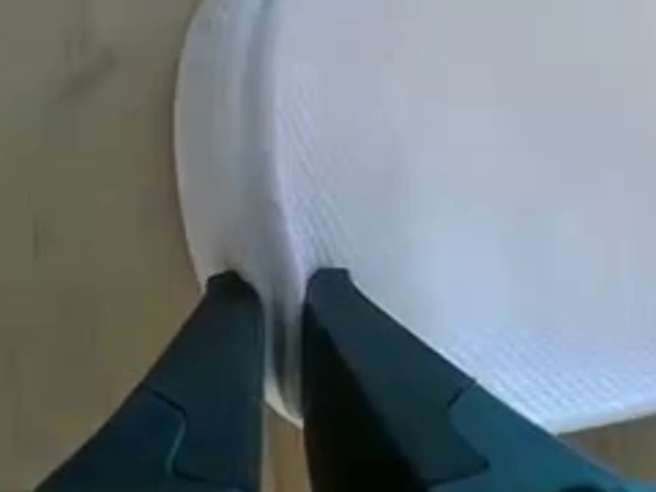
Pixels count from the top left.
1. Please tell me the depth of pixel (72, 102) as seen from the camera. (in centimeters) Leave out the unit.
11.1
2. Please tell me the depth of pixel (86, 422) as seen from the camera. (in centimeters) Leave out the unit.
11.4
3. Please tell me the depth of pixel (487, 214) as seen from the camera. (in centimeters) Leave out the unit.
14.0
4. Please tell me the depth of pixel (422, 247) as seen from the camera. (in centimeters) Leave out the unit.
13.5
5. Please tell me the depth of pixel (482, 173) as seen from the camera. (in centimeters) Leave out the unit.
14.0
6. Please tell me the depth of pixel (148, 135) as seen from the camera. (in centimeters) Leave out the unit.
11.6
